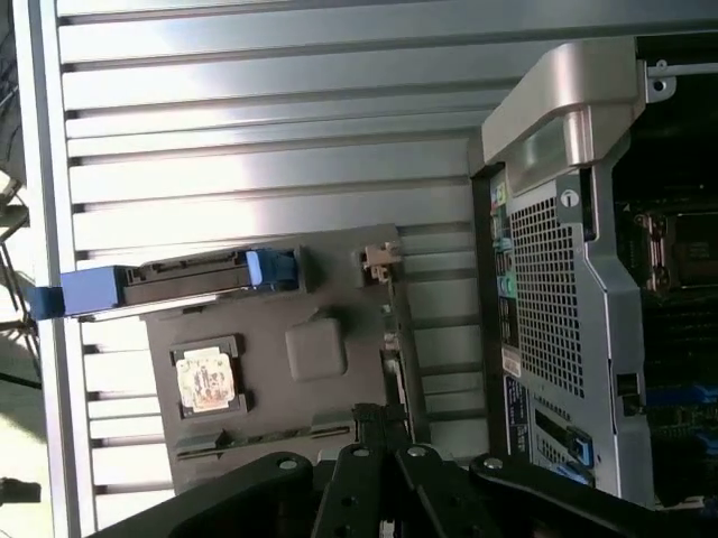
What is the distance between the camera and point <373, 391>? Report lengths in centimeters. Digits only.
36
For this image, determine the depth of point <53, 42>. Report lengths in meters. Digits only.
0.37
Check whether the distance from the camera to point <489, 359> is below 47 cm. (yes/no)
yes
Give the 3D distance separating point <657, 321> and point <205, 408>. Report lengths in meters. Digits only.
0.37
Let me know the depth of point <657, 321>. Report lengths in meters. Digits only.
0.36
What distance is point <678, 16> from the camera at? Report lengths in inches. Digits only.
15
